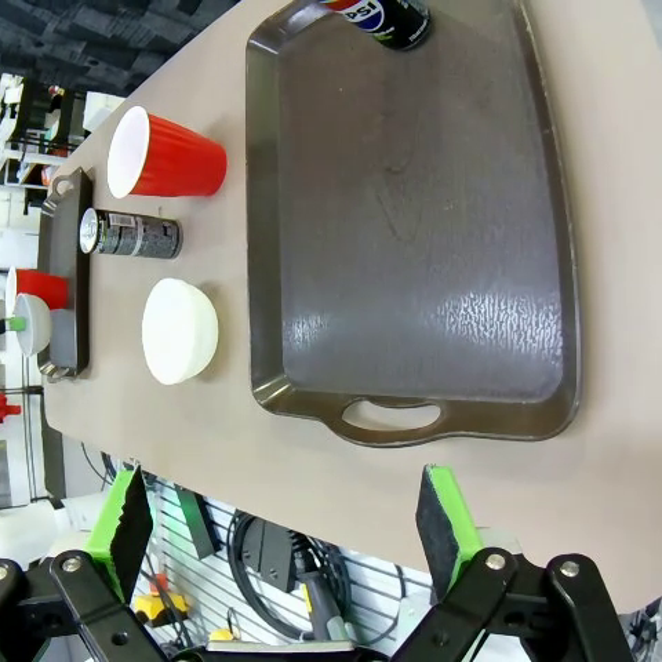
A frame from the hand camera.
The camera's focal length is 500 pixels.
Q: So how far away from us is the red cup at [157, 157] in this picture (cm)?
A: 45.9
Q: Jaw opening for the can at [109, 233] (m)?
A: 0.048
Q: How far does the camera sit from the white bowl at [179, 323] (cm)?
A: 52.1
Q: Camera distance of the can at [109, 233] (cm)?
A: 53.2
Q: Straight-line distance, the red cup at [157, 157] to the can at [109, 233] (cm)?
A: 11.7
